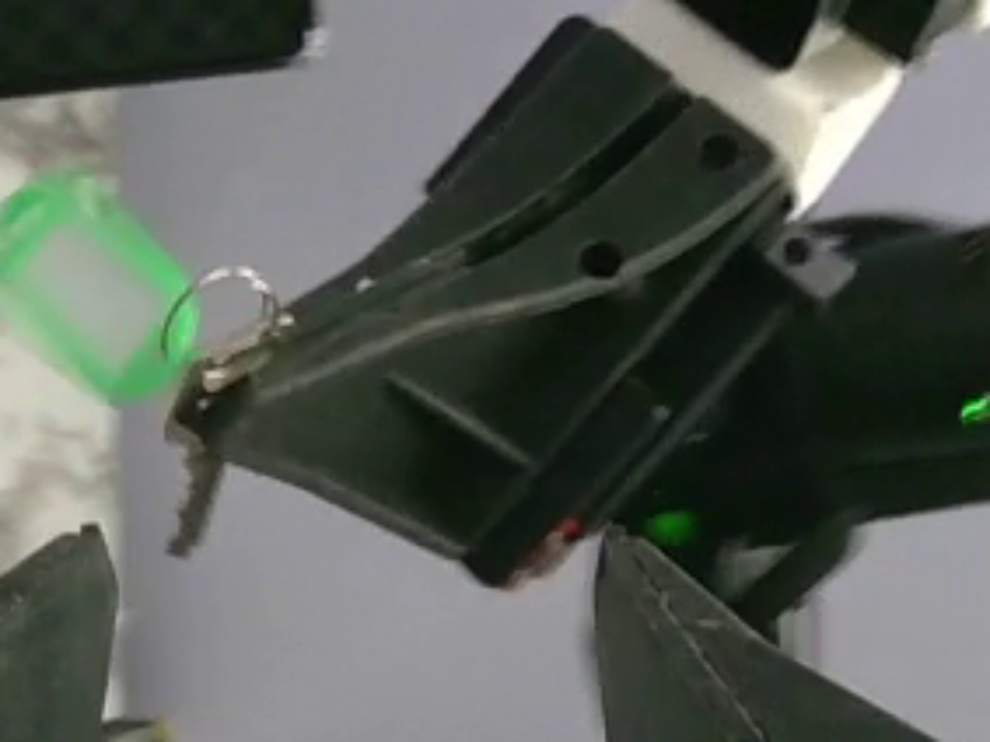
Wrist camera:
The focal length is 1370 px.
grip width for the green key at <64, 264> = 2.3 cm
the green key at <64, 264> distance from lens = 19.6 cm
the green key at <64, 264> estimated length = 3.5 cm
